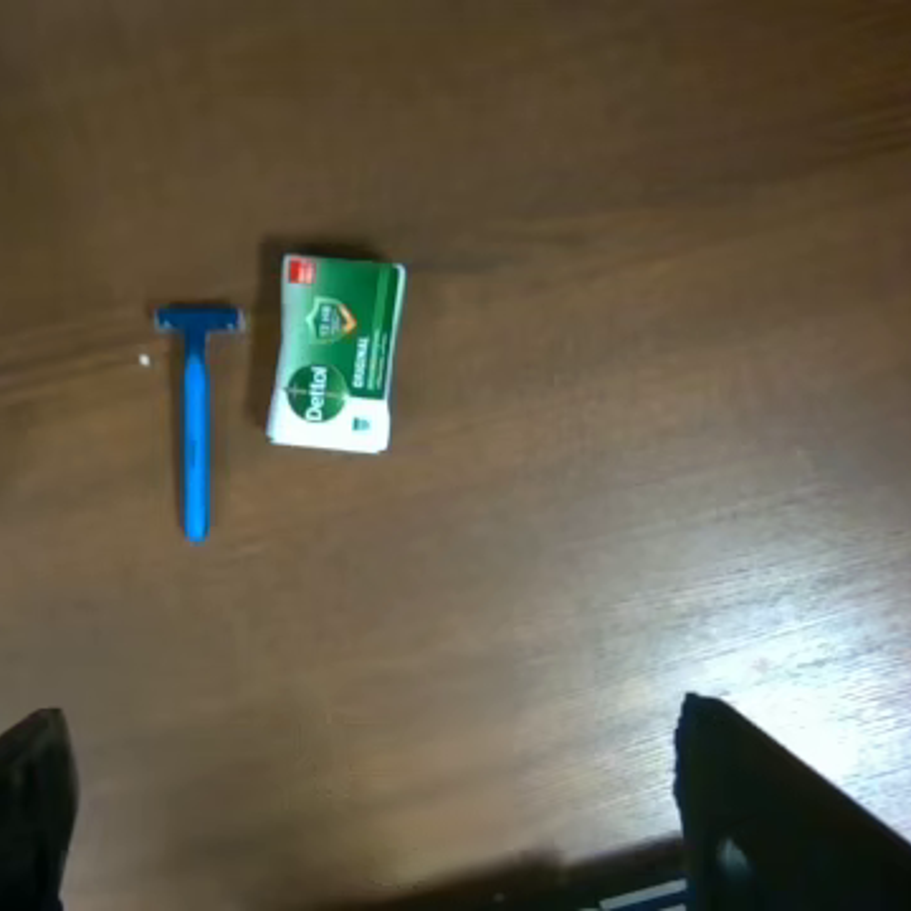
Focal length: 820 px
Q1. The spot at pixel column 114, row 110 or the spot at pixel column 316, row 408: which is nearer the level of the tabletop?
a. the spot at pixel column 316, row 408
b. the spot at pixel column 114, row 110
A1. b

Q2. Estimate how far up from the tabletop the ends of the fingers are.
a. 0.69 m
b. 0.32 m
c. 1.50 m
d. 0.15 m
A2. b

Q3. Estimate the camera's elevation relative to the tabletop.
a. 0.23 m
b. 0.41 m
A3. b

